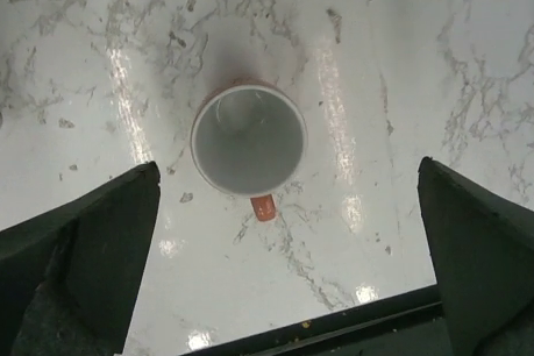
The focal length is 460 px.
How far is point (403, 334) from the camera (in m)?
0.421
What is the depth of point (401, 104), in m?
0.372
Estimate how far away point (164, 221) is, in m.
0.359
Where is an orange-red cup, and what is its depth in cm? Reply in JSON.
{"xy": [248, 140], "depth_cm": 33.8}
